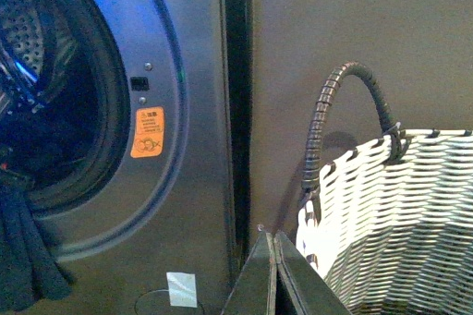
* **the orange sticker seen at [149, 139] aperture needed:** 3.2 cm
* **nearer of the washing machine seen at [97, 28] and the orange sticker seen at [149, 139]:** the washing machine
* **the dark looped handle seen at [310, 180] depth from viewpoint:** 26.2 cm
